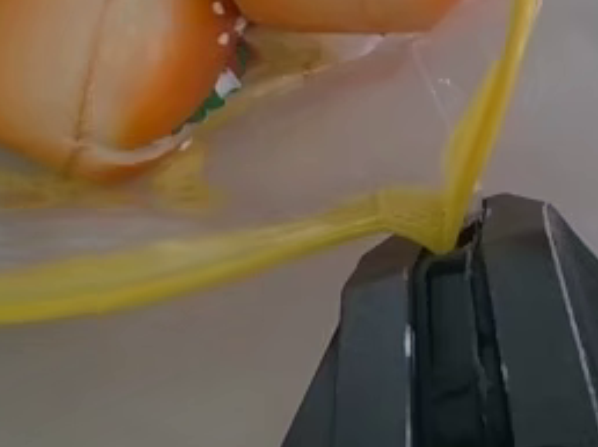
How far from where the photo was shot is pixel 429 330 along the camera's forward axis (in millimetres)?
74

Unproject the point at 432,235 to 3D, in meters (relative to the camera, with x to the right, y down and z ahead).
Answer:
(0.013, 0.001, 0.091)

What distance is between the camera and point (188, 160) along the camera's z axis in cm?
15.7

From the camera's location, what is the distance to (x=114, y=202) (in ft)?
0.50

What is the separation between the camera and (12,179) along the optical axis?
0.15m

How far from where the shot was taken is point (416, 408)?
6.7 cm

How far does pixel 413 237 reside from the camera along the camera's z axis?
94 millimetres

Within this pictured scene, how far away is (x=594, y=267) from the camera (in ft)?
0.24

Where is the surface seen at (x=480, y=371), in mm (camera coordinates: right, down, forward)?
(14, 11, 68)

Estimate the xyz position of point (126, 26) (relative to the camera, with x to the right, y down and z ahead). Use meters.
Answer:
(-0.029, -0.034, 0.158)

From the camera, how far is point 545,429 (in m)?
0.06

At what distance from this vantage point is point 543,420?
6.0cm
